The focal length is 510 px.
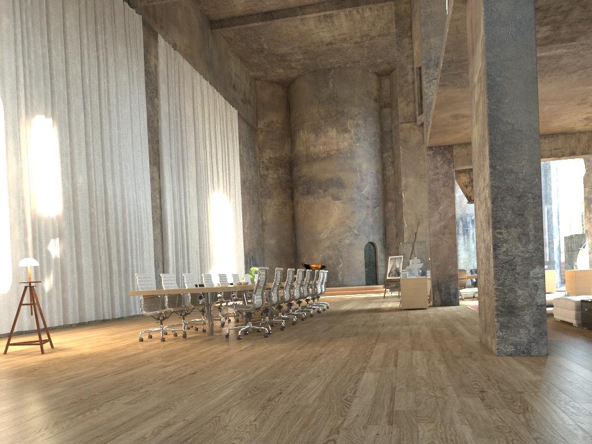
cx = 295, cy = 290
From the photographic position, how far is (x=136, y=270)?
1392 cm

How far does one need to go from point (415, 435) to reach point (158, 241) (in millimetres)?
14084

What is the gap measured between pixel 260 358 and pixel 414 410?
8.54 feet

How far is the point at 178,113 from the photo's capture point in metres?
17.0

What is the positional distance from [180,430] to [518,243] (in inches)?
138

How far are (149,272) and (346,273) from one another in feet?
44.0

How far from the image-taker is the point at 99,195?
488 inches

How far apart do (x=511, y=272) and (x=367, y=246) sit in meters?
22.1

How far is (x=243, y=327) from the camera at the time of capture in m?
7.52

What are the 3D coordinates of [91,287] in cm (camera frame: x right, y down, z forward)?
(-477, -9, 1182)

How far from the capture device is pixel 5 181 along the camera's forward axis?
941cm

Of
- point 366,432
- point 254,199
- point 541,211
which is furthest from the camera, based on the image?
point 254,199

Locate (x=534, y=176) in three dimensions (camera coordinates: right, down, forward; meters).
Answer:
(2.19, -1.05, 4.66)

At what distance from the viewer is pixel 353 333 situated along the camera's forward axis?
23.8 ft

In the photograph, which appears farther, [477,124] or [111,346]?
[111,346]

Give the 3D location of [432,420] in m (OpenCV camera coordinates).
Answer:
(0.75, 0.71, 2.80)

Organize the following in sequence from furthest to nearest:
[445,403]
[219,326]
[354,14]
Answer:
[354,14] → [219,326] → [445,403]

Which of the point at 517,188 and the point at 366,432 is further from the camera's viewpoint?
the point at 517,188

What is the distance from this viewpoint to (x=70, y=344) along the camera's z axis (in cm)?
762

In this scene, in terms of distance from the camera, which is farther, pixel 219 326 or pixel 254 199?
pixel 254 199

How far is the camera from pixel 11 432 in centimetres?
297

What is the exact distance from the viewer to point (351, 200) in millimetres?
26162

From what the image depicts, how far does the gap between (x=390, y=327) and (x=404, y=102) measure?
1388 cm
